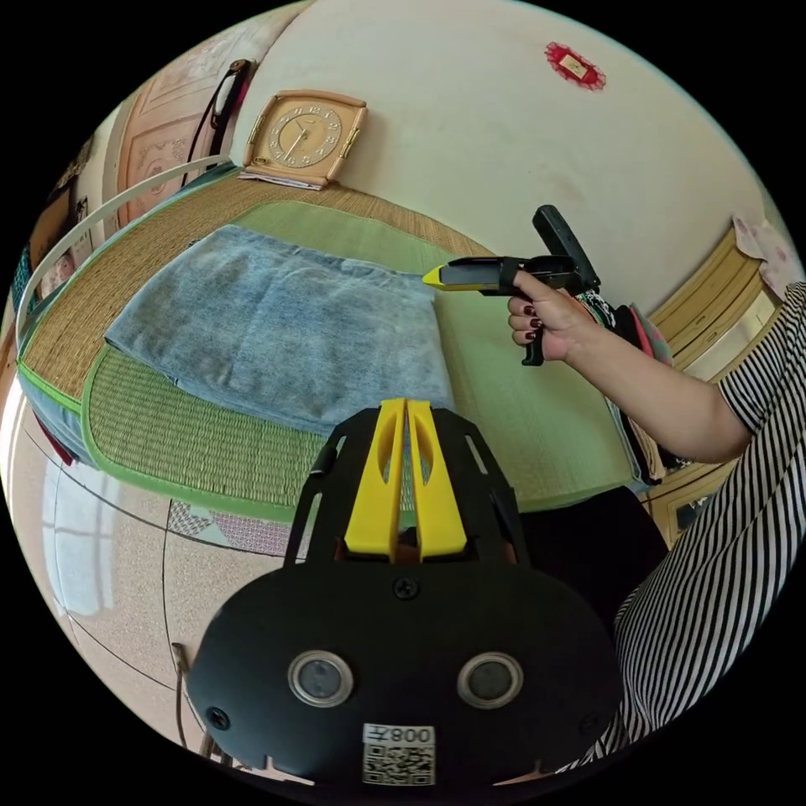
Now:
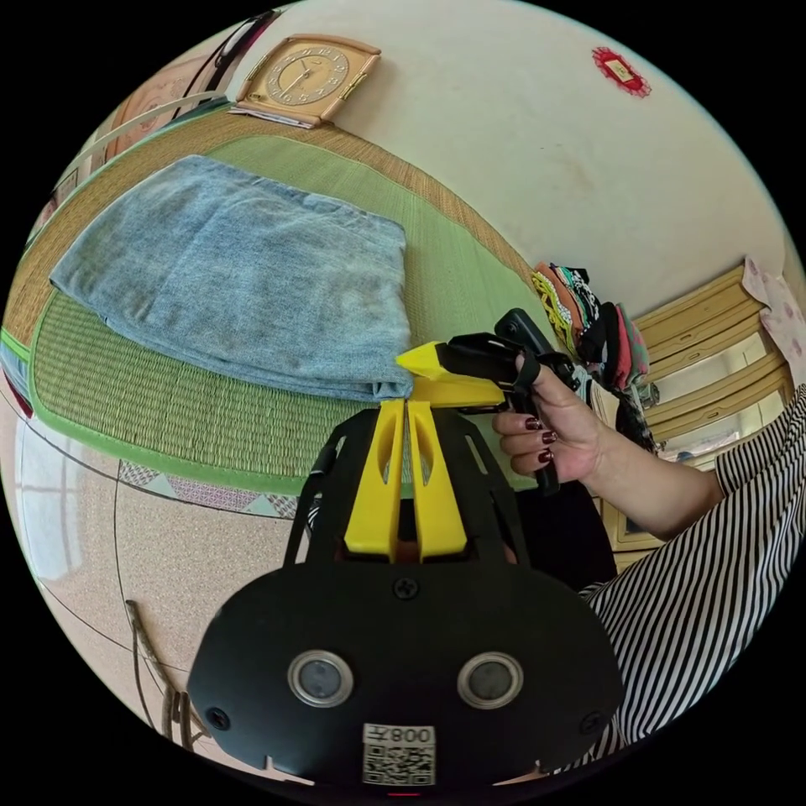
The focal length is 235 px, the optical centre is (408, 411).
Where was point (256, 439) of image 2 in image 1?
hidden
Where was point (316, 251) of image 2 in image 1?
[368, 315]
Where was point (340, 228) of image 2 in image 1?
[379, 290]
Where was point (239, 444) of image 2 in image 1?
hidden
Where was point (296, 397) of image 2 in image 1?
hidden
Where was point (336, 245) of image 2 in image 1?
[381, 306]
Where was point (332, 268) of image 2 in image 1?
[384, 331]
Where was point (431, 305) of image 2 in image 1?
[466, 348]
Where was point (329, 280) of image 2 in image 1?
[385, 342]
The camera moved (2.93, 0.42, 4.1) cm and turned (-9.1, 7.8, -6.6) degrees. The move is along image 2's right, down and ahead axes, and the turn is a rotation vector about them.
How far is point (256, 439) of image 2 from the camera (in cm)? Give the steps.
Same point in image 1: hidden, so can't triangulate
Depth by eye: about 17.4 cm
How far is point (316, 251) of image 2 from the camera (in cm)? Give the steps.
Same point in image 1: (368, 315)
Lens distortion: too large to triangulate
Depth by eye: about 21.7 cm
